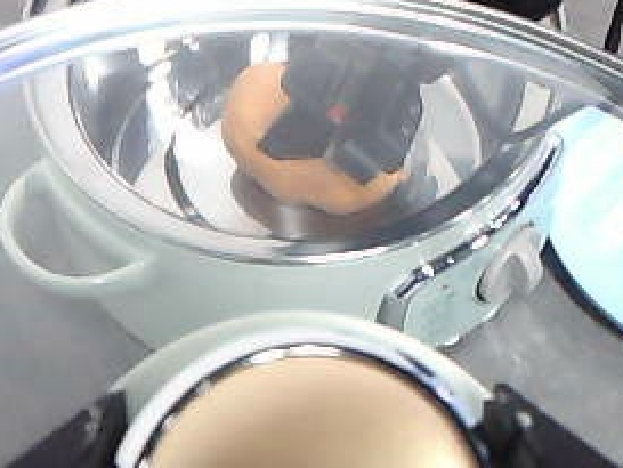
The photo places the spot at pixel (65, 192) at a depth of 433 millimeters.
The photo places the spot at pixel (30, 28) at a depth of 184 millimeters.
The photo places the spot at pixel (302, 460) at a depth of 107 millimeters.
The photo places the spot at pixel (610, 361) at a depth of 515 millimeters.
